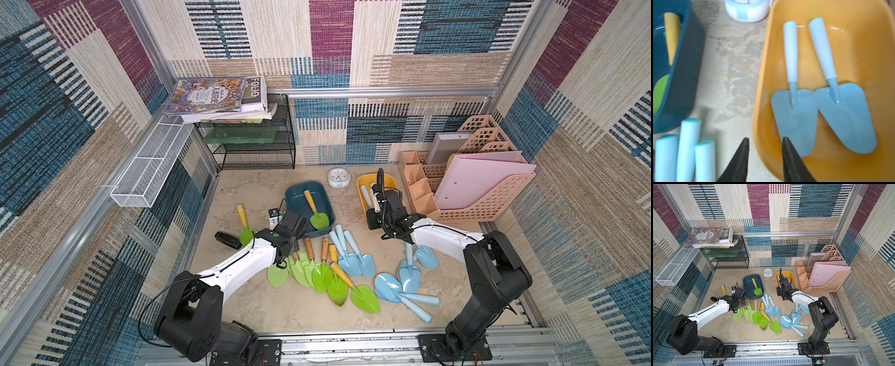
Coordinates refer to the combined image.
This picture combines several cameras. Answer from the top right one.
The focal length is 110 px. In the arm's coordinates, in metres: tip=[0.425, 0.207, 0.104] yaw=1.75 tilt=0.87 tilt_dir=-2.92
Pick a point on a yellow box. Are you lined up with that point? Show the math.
Yellow box: at (888, 89)
Going straight down, the gripper lands at: (766, 144)
Error right in the picture ~ 0.150 m
Error up in the picture ~ 0.059 m
Picture right, in the arm's axes = (cos(yaw), sin(yaw)) = (cos(1.75), sin(1.75)) = (-0.178, 0.984)
Picture up, in the arm's axes = (-sin(yaw), cos(yaw)) = (-0.984, -0.178)
Move = error right * picture right + error up * picture up = 0.150 * (-0.178, 0.984) + 0.059 * (-0.984, -0.178) = (-0.085, 0.137) m
Goal = tip + move = (0.425, 0.207) + (-0.085, 0.137) = (0.340, 0.344) m
Distance to move = sqrt((-0.085)**2 + 0.137**2) = 0.161 m
Lined up (within 0.02 m)? 0.161 >= 0.02, so no
